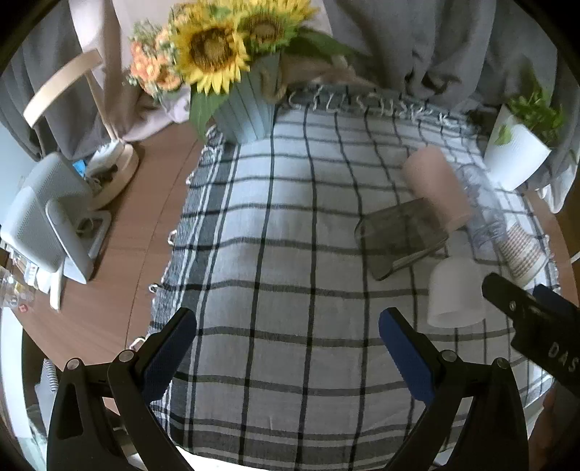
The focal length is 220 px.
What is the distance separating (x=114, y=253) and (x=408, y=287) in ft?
1.387

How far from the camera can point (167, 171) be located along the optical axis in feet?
1.161

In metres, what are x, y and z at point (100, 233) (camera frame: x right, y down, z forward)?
(-0.326, -0.022, 0.289)

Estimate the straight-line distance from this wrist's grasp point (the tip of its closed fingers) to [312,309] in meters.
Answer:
0.102

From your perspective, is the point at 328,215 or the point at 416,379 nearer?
the point at 416,379

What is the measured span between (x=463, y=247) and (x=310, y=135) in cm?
30.7

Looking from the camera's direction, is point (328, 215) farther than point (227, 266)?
Yes

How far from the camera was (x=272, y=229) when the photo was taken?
0.883 feet

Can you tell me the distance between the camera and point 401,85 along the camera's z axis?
0.336 m

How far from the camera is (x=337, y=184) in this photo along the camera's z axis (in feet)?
0.978

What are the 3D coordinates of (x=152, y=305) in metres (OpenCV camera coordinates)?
(-0.172, 0.076, 0.239)

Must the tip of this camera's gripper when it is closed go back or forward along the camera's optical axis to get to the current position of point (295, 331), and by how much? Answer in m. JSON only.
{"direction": "forward", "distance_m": 0.084}

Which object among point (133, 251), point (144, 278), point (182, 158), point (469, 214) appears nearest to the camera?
point (469, 214)

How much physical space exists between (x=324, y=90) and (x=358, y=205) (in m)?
0.281

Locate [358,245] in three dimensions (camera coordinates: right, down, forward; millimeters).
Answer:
(84, -1, 253)

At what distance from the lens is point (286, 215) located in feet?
0.911

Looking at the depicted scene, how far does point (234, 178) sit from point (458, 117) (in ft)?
1.723

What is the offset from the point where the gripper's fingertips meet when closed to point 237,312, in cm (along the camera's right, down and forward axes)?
(-5.3, 3.6, 9.7)

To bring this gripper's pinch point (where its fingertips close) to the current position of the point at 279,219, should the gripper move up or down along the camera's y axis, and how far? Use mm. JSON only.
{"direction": "up", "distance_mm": 68}

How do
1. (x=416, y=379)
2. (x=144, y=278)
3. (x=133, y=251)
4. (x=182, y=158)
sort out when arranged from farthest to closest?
(x=182, y=158), (x=133, y=251), (x=144, y=278), (x=416, y=379)

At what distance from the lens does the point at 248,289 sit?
238 millimetres

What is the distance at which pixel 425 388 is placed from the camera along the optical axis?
0.056m

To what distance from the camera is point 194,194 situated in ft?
1.011

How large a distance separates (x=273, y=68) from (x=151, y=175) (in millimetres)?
292

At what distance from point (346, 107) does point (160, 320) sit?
0.498 metres

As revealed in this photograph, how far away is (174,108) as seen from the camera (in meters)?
0.414

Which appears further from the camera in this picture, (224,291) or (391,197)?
(391,197)
